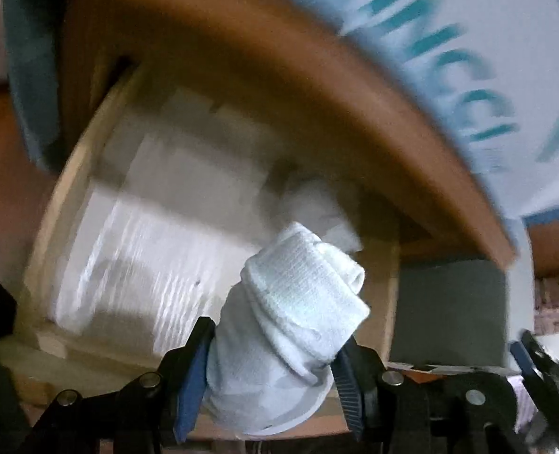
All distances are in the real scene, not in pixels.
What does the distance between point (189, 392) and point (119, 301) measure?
0.187 m

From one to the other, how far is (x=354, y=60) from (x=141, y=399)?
0.189m

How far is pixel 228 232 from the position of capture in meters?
0.300

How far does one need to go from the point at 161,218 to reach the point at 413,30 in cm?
25.7

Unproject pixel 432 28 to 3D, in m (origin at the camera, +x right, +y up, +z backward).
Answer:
(0.088, 0.117, -0.122)

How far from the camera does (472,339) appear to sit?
31.2 centimetres

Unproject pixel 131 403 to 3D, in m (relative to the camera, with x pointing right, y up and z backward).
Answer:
(-0.041, -0.047, -0.061)

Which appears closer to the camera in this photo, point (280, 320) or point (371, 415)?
point (371, 415)

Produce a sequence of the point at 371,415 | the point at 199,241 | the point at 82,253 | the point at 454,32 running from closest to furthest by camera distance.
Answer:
the point at 371,415
the point at 454,32
the point at 82,253
the point at 199,241

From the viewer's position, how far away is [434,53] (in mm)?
136

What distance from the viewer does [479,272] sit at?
13.19 inches

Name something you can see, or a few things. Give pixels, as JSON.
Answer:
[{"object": "open wooden drawer", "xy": [52, 212]}]

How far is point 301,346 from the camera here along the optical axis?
0.089 meters

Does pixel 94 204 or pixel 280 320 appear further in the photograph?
pixel 94 204

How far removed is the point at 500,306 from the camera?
29.2cm

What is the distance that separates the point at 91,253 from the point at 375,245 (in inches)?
12.06

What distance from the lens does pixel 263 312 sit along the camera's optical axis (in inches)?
3.66

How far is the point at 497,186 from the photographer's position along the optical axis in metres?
0.220
